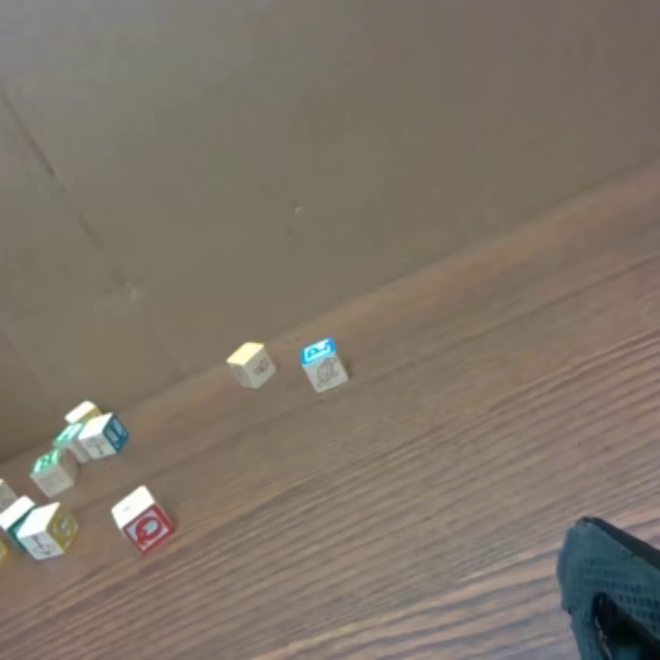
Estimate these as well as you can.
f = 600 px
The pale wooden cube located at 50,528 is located 433 millimetres from the end effector's fingertips.
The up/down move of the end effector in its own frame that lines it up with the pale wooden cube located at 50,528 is 268 millimetres down.
